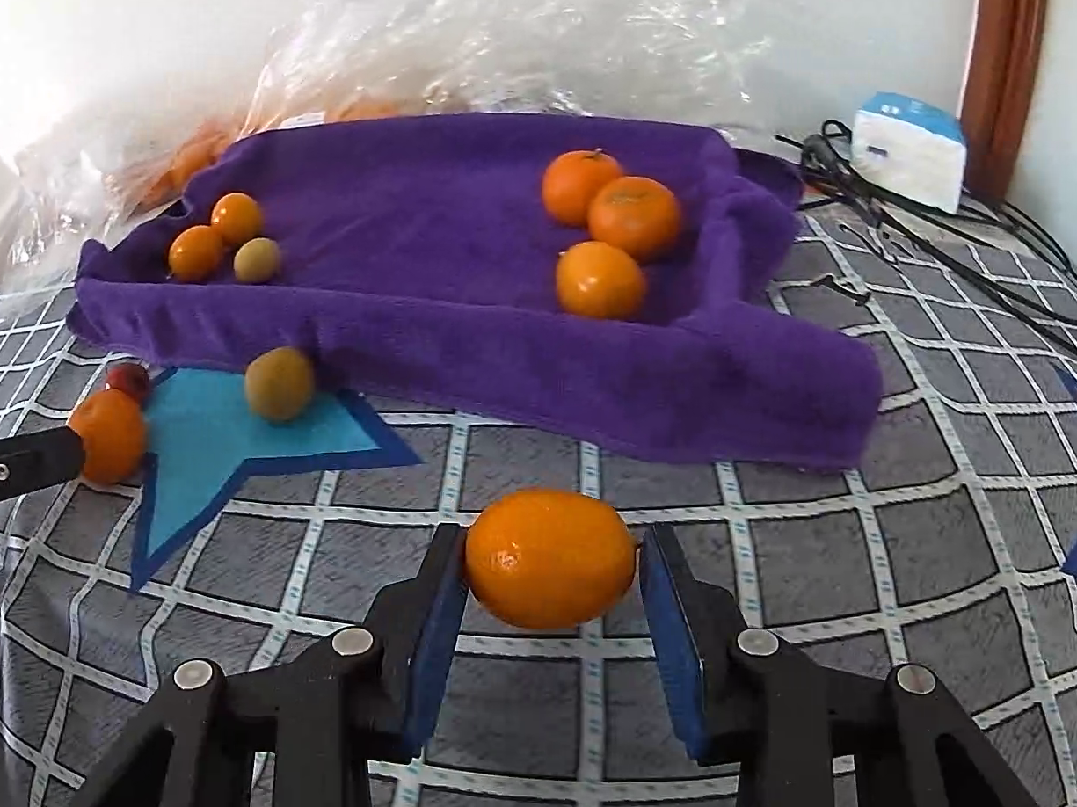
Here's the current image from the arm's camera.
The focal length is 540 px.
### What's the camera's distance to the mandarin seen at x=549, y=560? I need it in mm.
Roughly 105 mm from the viewpoint.

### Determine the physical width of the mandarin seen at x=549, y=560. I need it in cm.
3.6 cm, roughly.

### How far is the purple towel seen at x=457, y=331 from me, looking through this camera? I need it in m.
Close to 0.168 m.

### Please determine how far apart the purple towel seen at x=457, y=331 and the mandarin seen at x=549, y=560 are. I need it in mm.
Estimated: 88 mm.

